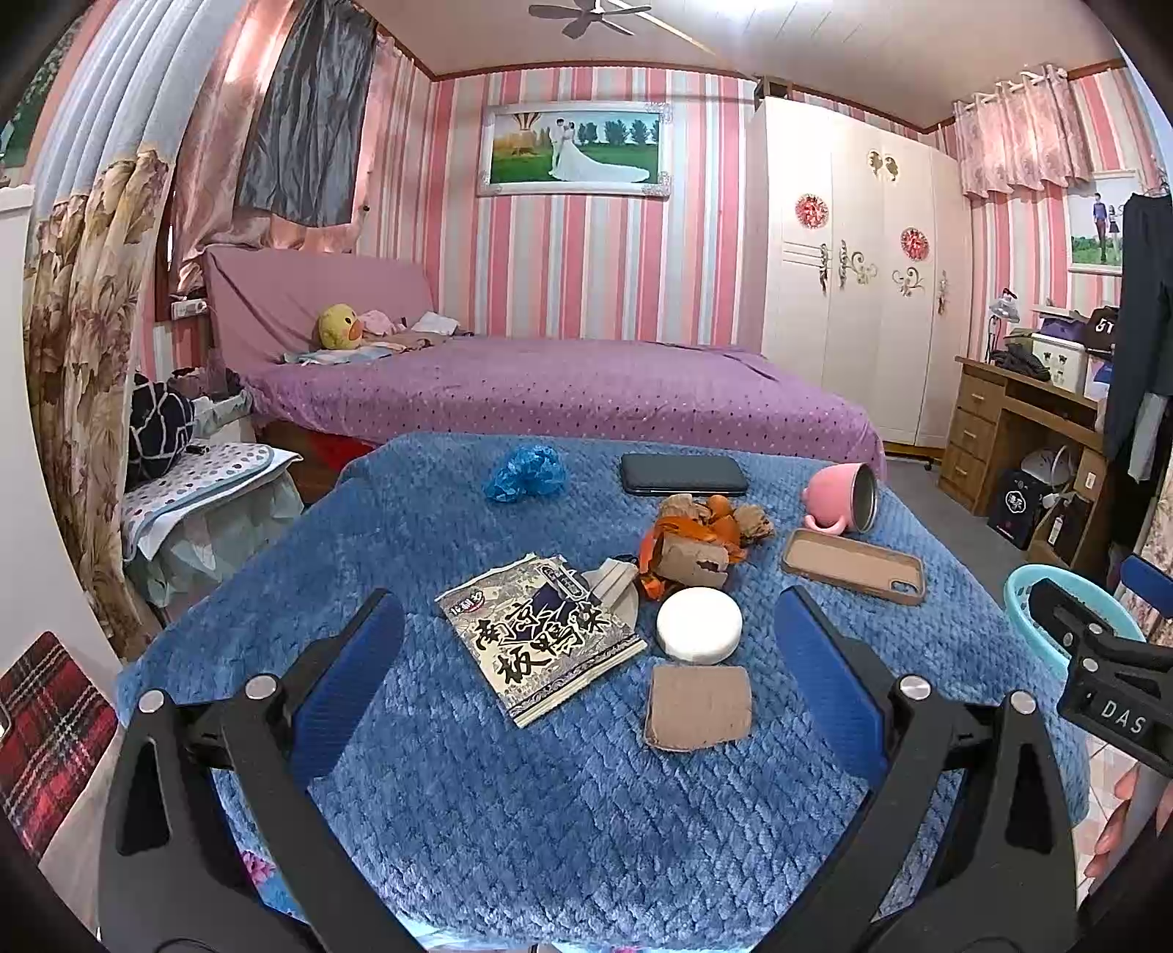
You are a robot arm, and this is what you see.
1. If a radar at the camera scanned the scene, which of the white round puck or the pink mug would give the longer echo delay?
the pink mug
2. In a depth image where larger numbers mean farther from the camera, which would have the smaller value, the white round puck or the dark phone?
the white round puck
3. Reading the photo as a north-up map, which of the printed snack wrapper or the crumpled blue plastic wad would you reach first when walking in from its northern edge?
the crumpled blue plastic wad
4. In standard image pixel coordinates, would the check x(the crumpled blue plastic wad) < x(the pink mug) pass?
yes
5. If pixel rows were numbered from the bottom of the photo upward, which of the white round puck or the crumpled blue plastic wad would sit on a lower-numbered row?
the white round puck
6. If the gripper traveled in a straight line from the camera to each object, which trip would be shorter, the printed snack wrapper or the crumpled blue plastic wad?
the printed snack wrapper
